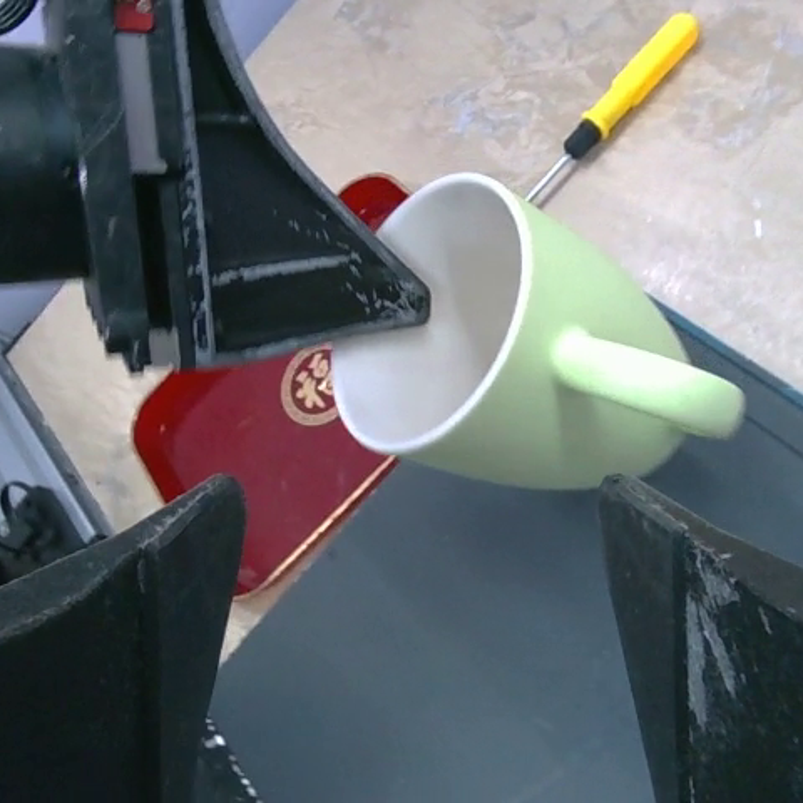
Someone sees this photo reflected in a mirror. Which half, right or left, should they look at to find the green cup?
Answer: left
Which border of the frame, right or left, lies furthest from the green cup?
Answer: left
